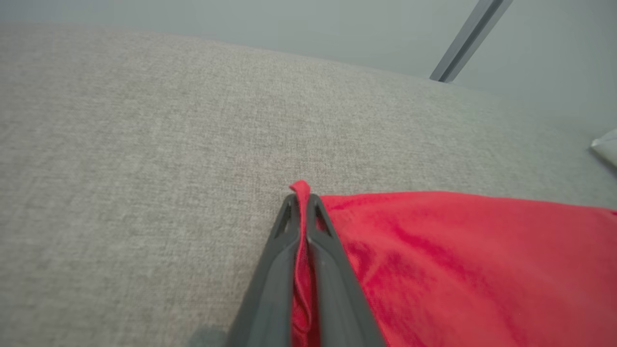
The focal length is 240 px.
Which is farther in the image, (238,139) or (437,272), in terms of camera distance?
(238,139)

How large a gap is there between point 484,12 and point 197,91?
1.852ft

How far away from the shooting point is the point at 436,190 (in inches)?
5.10

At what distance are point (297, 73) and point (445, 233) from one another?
14.8cm

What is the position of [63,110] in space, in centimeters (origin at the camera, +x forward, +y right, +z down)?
(10.7, -11.9, -3.5)

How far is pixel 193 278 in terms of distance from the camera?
3.02 inches

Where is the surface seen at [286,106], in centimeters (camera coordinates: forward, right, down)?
(14.6, -1.5, -4.8)

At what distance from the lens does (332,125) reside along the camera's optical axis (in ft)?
0.473

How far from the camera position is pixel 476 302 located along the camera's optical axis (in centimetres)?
8.8

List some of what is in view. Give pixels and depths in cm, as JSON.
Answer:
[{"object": "upholstery", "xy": [144, 144], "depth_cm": 10.4}, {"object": "jersey", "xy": [458, 251], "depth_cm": 10.0}]

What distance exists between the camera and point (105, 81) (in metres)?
0.125

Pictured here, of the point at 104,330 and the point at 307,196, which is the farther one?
the point at 307,196

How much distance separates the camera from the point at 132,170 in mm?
95

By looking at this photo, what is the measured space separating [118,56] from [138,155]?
0.308 ft

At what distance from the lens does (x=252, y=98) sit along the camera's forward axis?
143 mm

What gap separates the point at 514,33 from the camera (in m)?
0.459

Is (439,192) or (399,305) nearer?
(399,305)

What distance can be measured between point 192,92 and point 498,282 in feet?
0.583
